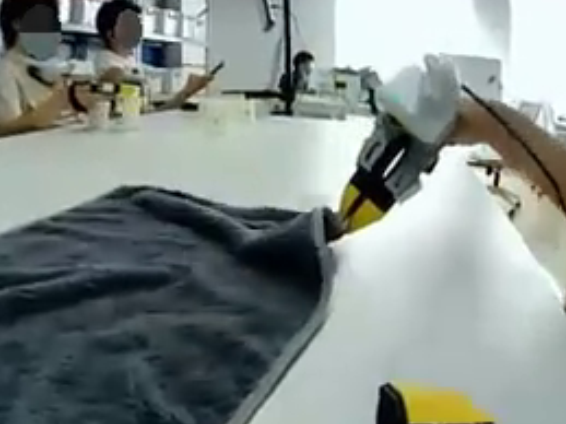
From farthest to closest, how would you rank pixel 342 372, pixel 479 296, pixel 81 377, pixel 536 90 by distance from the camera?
pixel 536 90, pixel 479 296, pixel 342 372, pixel 81 377

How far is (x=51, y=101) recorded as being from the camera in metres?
1.43

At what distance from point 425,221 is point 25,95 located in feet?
5.05

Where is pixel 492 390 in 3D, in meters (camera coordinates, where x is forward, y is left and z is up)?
(0.257, -0.141, -0.110)

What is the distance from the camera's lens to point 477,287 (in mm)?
403

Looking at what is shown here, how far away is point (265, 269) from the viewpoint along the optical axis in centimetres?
40.0

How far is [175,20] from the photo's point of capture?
4.72 metres

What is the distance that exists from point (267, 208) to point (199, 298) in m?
0.27

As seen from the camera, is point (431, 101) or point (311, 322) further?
point (431, 101)

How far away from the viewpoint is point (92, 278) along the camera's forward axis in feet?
1.10

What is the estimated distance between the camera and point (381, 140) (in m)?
0.53

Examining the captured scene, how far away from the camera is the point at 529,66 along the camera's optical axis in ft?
14.91

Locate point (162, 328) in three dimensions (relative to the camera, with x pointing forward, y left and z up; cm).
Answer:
(29.1, 7.6, -7.8)

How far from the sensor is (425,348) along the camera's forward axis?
0.30 meters

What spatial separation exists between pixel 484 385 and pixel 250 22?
5733mm

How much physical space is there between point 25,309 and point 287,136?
1.09 m

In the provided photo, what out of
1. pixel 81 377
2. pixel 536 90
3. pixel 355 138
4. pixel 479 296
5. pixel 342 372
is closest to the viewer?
pixel 81 377

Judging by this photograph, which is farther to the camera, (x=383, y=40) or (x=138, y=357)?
(x=383, y=40)

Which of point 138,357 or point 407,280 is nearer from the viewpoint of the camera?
point 138,357

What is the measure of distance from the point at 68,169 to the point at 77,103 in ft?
2.46

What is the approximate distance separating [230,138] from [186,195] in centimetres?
59.2

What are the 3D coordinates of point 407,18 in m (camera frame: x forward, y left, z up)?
(4.907, -1.561, 2.142)

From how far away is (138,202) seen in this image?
56.9cm
